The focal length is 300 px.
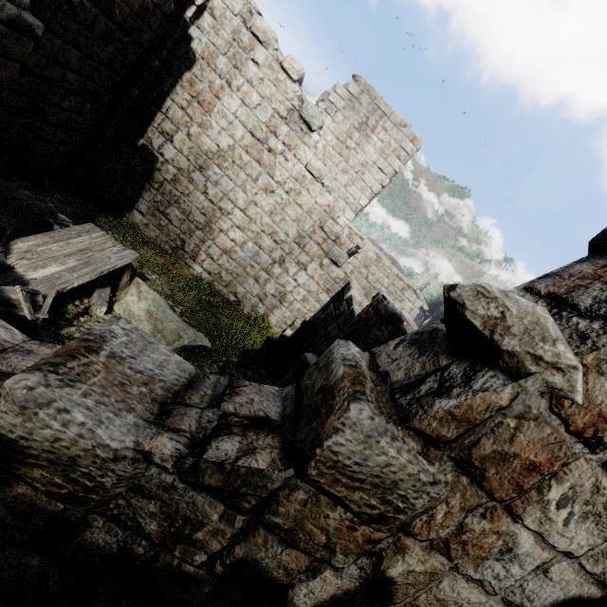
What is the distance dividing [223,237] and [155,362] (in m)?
8.83

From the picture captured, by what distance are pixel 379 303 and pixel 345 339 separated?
104 centimetres

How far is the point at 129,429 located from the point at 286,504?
2.83 feet

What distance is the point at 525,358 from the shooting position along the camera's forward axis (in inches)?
53.2

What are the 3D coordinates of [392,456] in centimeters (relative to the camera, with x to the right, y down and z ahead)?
(41, 71, 140)

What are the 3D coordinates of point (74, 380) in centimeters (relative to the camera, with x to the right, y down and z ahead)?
(-109, 37, 144)

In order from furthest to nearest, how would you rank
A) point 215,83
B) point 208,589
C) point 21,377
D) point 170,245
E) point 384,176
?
point 384,176 → point 170,245 → point 215,83 → point 208,589 → point 21,377

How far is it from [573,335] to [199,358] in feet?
22.4

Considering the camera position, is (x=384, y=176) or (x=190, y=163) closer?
(x=190, y=163)

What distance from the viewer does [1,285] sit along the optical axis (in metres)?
4.68

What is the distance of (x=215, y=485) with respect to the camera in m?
1.49

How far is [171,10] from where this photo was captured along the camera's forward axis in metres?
7.94

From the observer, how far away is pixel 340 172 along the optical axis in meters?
14.0

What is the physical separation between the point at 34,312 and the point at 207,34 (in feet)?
29.0

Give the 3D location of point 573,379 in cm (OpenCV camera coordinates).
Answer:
(113, 32, 127)

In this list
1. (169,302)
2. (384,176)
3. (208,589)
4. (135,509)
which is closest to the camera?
(135,509)

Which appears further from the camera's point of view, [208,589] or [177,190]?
[177,190]

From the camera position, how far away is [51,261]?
540 centimetres

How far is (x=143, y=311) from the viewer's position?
6.52 meters

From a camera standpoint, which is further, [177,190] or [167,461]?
[177,190]

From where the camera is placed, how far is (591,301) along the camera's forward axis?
1.54 meters

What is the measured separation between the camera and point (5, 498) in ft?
4.88

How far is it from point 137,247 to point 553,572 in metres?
10.3
